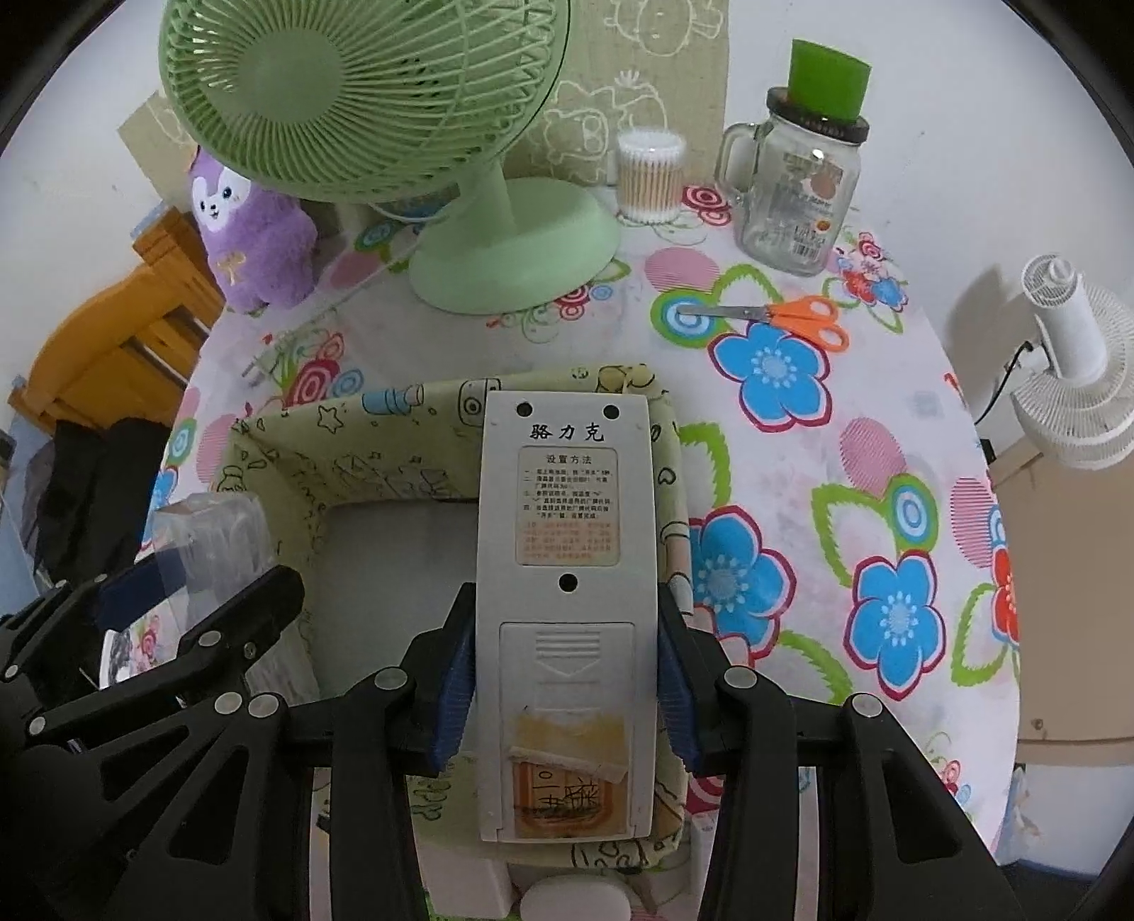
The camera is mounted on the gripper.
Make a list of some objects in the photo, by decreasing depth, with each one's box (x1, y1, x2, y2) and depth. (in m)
purple plush toy: [190, 149, 317, 312], 0.274 m
orange scissors: [678, 295, 850, 353], 0.267 m
cotton swab container: [617, 128, 687, 225], 0.264 m
glass mason jar: [716, 87, 869, 276], 0.234 m
fabric storage basket: [212, 365, 692, 867], 0.172 m

